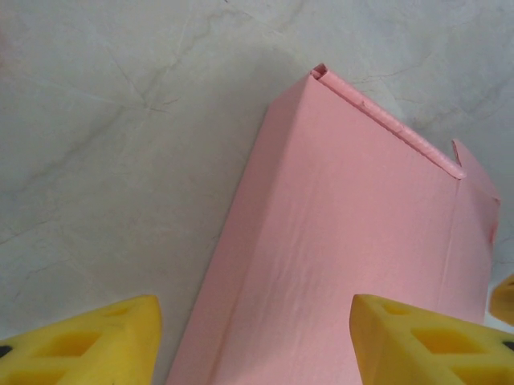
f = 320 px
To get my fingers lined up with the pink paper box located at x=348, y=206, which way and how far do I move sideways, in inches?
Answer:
right by 1.5 in
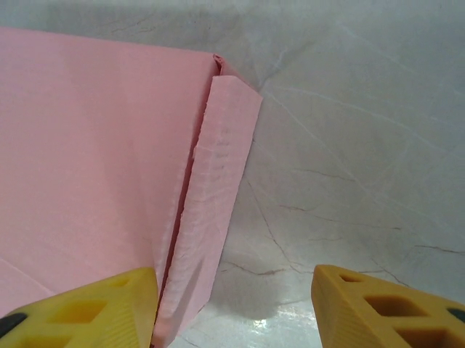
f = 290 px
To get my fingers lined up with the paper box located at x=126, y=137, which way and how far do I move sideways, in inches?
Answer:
left by 1.5 in
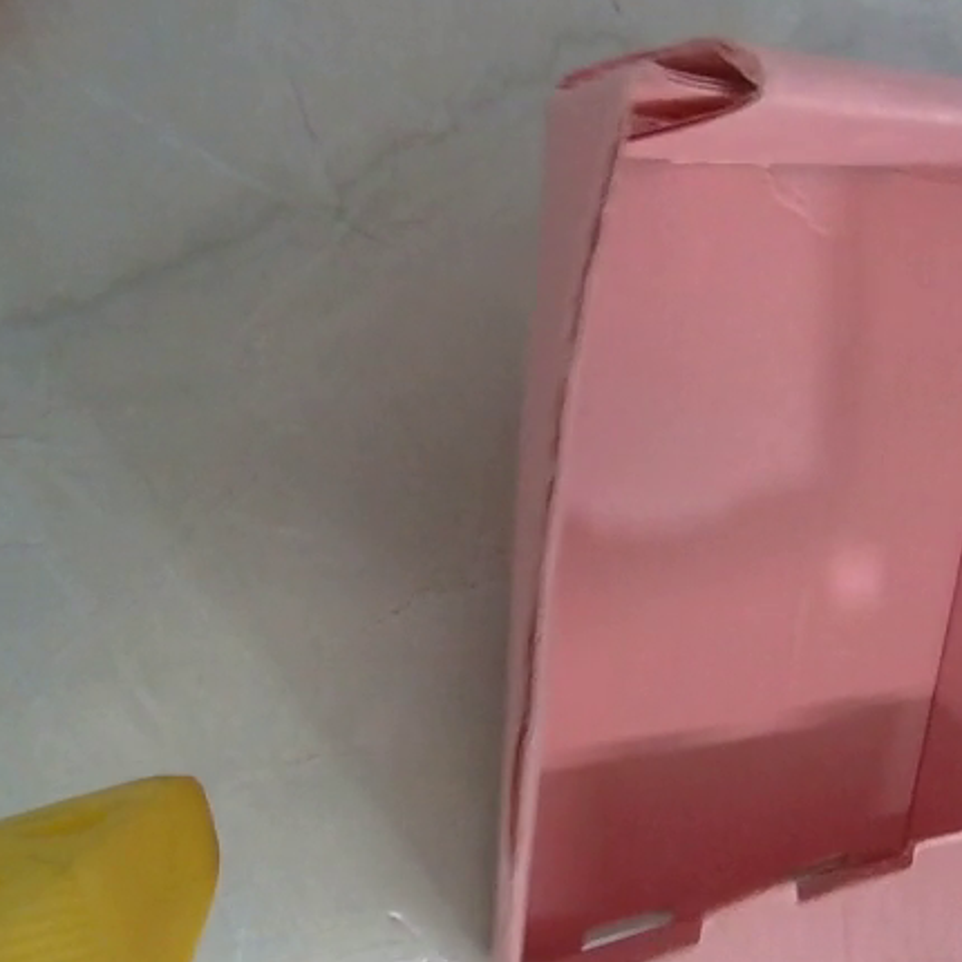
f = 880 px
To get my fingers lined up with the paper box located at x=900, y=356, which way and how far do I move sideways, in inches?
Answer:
right by 2.3 in
